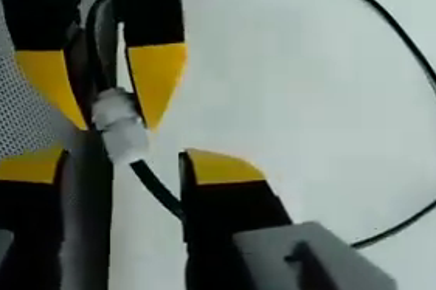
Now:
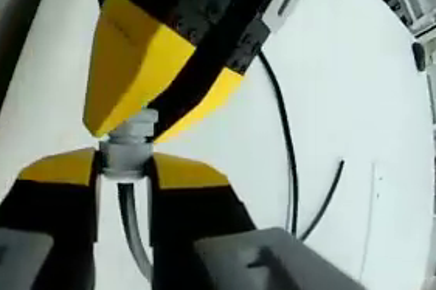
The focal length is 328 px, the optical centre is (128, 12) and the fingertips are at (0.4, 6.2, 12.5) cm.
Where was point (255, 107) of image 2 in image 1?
[363, 36]
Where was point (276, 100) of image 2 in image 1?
[384, 17]
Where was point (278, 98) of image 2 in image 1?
[385, 15]
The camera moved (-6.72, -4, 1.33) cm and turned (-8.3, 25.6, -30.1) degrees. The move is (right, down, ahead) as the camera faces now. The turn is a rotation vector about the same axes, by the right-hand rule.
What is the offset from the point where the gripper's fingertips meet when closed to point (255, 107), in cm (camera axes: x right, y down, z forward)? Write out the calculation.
Match in image 1: (363, 36)
Lens distortion: too large to triangulate
Depth ~ 31.3 cm
Right of the camera ~ 13.1 cm
Down from the camera ~ 9.9 cm
From the fingertips = (right, down, depth) - fingertips = (13.1, 9.9, 31.3) - (0.4, 6.2, 12.5) = (12.7, 3.7, 18.8) cm
Is that point where the fingertips would close? no
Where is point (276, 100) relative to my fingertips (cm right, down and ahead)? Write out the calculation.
Match in image 1: (384, 17)
Lens distortion: too large to triangulate
Depth ~ 33.4 cm
Right of the camera ~ 16.7 cm
Down from the camera ~ 9.9 cm
From the fingertips = (right, down, depth) - fingertips = (16.7, 9.9, 33.4) - (0.4, 6.2, 12.5) = (16.3, 3.7, 20.9) cm
Is that point where the fingertips would close? no
